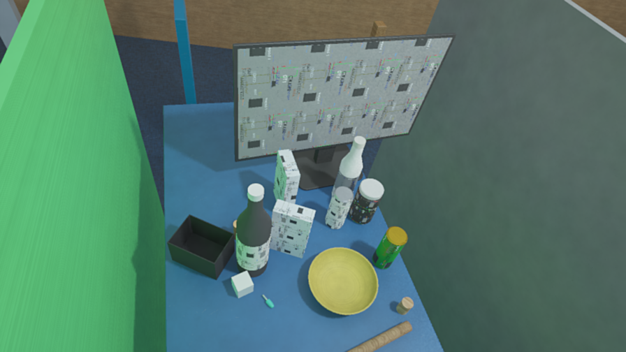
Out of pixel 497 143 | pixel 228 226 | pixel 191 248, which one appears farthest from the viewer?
pixel 497 143

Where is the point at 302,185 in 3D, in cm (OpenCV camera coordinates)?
(-3.0, 2.8, 109.3)

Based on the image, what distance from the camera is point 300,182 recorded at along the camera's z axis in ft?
3.604

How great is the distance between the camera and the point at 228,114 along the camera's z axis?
1.261 metres

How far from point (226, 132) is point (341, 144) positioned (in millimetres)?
389

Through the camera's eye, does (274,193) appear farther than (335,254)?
Yes

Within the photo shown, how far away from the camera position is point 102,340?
66.9cm

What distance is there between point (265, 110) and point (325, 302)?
48.9 centimetres

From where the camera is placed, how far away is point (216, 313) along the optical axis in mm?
825

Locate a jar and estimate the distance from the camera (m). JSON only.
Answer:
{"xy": [366, 201], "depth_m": 0.959}

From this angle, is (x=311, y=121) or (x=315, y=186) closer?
(x=311, y=121)

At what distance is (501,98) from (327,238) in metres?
0.622

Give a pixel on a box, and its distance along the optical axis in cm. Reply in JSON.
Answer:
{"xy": [290, 228], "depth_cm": 85.5}

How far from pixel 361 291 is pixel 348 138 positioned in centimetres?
44.7

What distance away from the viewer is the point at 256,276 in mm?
890

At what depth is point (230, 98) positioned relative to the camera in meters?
2.677

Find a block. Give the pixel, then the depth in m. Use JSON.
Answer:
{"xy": [242, 284], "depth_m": 0.837}

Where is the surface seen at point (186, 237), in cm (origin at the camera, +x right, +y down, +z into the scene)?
(-31.9, 15.6, 91.8)

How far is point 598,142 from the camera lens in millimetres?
775

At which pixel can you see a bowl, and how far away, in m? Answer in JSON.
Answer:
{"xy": [343, 281], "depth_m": 0.917}

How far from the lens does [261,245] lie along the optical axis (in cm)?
78.5
